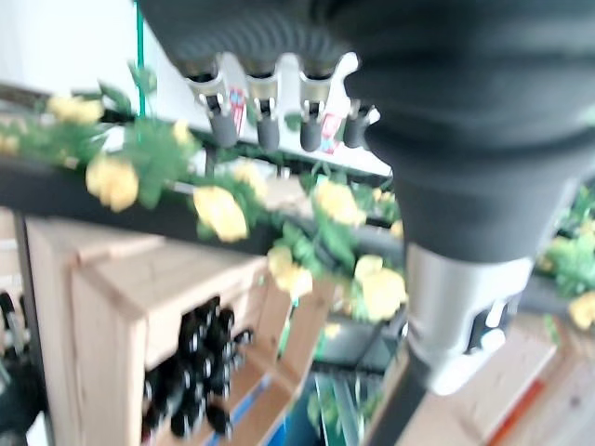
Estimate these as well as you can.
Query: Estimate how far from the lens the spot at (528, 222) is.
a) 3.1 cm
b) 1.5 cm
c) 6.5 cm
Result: c) 6.5 cm
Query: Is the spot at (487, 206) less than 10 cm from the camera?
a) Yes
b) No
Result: a) Yes
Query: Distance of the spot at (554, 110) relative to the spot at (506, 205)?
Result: 2.0 cm
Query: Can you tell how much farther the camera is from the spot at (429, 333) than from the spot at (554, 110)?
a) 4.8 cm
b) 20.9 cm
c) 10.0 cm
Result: a) 4.8 cm
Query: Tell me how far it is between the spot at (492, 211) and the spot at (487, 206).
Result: 0.2 cm
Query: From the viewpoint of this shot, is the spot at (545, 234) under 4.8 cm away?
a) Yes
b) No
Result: b) No
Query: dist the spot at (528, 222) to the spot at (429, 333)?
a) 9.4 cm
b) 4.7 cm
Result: b) 4.7 cm
